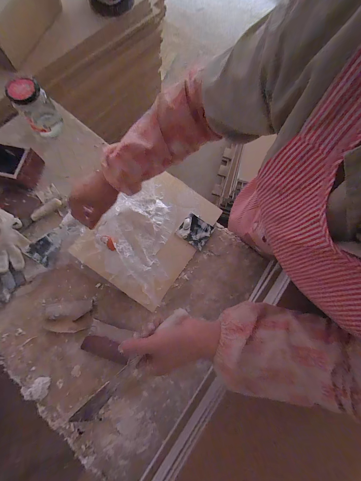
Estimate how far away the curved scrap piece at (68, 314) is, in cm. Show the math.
Edges: (44, 319), (90, 315)
Actual span: about 11.4 cm
Apparent span = sqrt((90 - 44)^2 + (319 - 315)^2) = 46 px
Focal length: about 210 px
Depth = focal length * actual span / apparent span = 210 * 11.4 / 46 = 52.0 cm
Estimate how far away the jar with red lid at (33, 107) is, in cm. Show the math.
Edges: (12, 79), (58, 134)
Actual span: about 20.9 cm
Apparent span = sqrt((58 - 12)^2 + (134 - 79)^2) = 72 px
Depth = focal length * actual span / apparent span = 210 * 20.9 / 72 = 61.0 cm
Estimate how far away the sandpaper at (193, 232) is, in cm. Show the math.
Edges: (181, 223), (208, 240)
Actual span: about 8.7 cm
Apparent span = sqrt((208 - 181)^2 + (240 - 223)^2) = 32 px
Depth = focal length * actual span / apparent span = 210 * 8.7 / 32 = 57.1 cm
